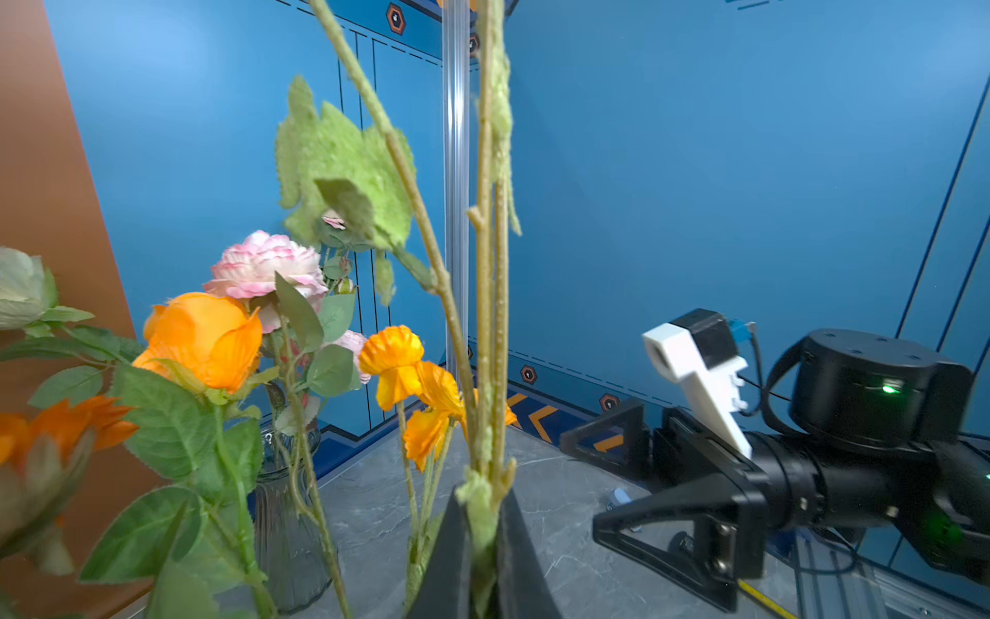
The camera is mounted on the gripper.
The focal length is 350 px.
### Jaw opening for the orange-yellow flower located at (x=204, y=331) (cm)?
Maybe 4.4 centimeters.

